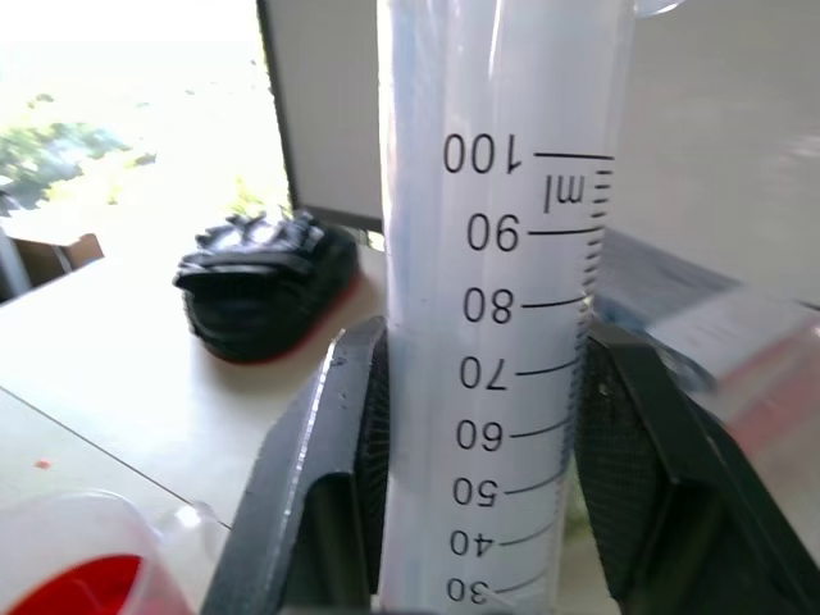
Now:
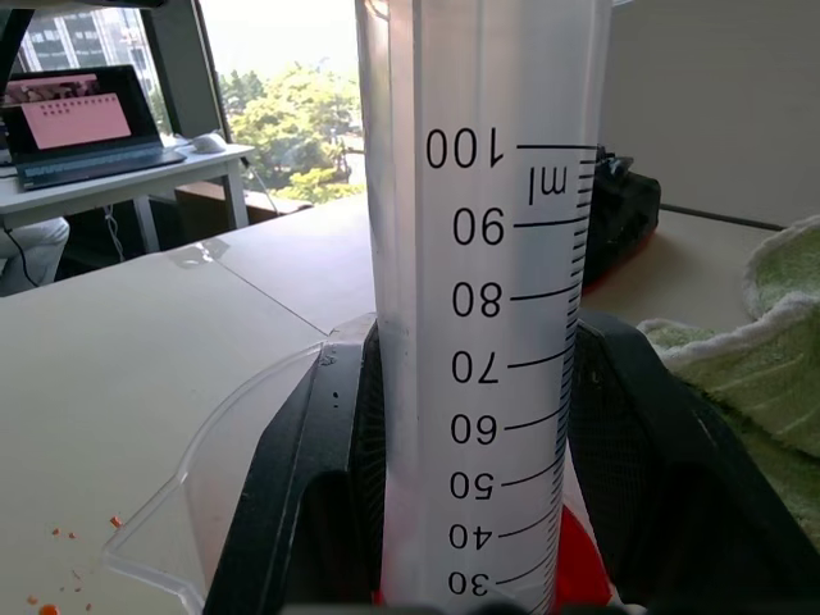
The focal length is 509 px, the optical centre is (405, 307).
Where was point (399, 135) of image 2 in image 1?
moved
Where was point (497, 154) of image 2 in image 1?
moved
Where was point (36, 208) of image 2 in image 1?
out of view
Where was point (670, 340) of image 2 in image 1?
hidden
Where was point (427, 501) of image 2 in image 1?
moved
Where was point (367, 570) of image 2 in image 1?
on the gripper
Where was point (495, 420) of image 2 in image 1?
moved
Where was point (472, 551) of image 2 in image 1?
moved
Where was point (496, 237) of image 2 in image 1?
moved
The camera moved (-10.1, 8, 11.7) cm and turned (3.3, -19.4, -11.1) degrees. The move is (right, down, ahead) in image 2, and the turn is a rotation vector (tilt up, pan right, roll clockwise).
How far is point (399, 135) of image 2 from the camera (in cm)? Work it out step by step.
Match in image 1: it moved, so can't triangulate
Depth ≈ 6.5 cm
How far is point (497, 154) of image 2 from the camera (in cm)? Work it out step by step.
Match in image 1: it moved, so can't triangulate
Depth ≈ 6.2 cm
